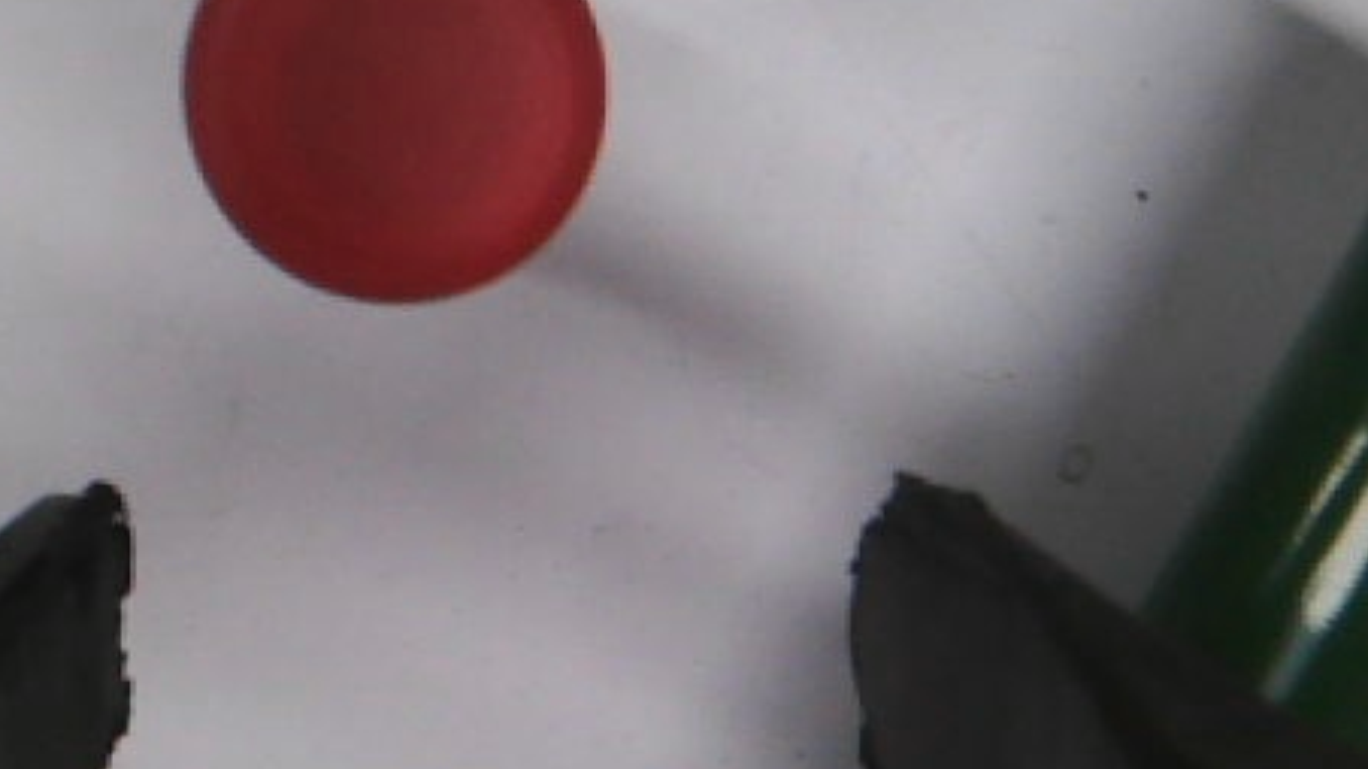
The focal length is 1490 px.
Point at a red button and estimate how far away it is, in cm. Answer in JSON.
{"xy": [394, 74], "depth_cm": 13.3}
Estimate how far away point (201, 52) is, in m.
0.133
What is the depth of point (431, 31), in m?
0.133
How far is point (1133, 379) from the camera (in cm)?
22.9
